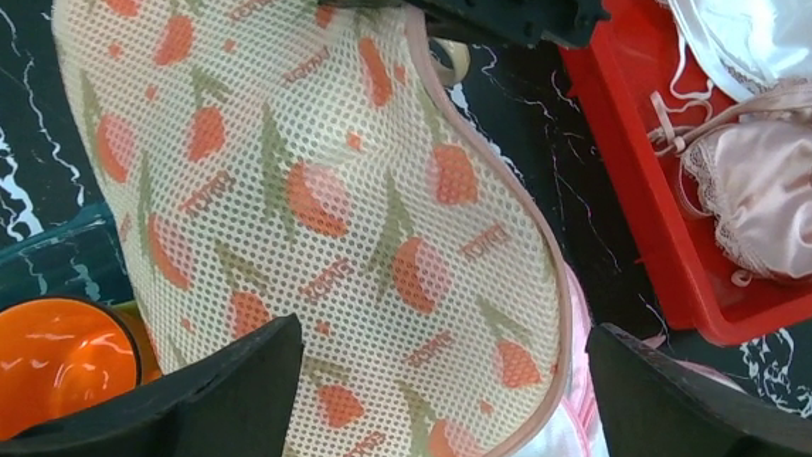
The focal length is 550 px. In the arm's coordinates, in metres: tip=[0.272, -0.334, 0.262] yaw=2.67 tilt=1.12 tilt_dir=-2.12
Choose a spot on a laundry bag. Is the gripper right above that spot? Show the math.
Laundry bag: pixel (305, 196)
Spot straight below the gripper: (424, 355)
Error right in the image ≈ -0.045 m
Error up in the image ≈ 0.051 m
Image right, in the arm's axes = (cos(yaw), sin(yaw)) = (cos(2.67), sin(2.67)) = (-0.891, 0.454)
Image up, in the arm's axes = (-sin(yaw), cos(yaw)) = (-0.454, -0.891)
Move = error right × image right + error up × image up = -0.045 × (-0.891, 0.454) + 0.051 × (-0.454, -0.891) = (0.017, -0.066) m
Goal = tip + move = (0.272, -0.334) + (0.017, -0.066) = (0.289, -0.400) m
Distance to move = √(0.017² + (-0.066)²) = 0.068 m
Lined up (within 0.02 m)? 0.068 ≥ 0.02, so no
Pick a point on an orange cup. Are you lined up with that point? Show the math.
Orange cup: pixel (57, 359)
Spot straight below the gripper: (424, 355)
Error right in the image ≈ -0.204 m
Error up in the image ≈ 0.005 m
Image right, in the arm's axes = (cos(yaw), sin(yaw)) = (cos(2.67), sin(2.67)) = (-0.891, 0.454)
Image up, in the arm's axes = (-sin(yaw), cos(yaw)) = (-0.454, -0.891)
Move = error right × image right + error up × image up = -0.204 × (-0.891, 0.454) + 0.005 × (-0.454, -0.891) = (0.179, -0.097) m
Goal = tip + move = (0.272, -0.334) + (0.179, -0.097) = (0.451, -0.431) m
Distance to move = √(0.179² + (-0.097)²) = 0.204 m
Lined up (within 0.02 m)? 0.204 ≥ 0.02, so no
